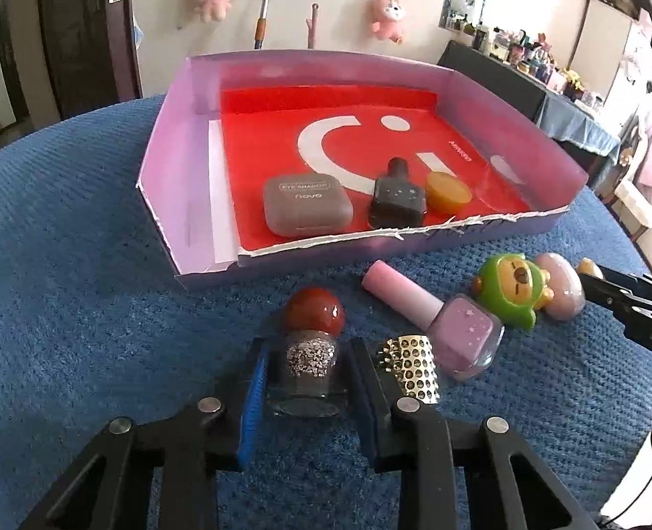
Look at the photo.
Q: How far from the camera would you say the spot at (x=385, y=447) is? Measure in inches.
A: It's about 2.5 inches away.
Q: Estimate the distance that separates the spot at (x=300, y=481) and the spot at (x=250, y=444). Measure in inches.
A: Close to 1.9 inches.
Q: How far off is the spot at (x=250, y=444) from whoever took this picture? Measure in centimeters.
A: Roughly 6.8 centimeters from the viewpoint.
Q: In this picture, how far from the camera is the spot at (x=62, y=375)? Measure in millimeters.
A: About 100 millimeters.
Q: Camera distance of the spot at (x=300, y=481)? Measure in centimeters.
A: 9.7 centimeters from the camera.
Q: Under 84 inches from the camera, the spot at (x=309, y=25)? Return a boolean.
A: True
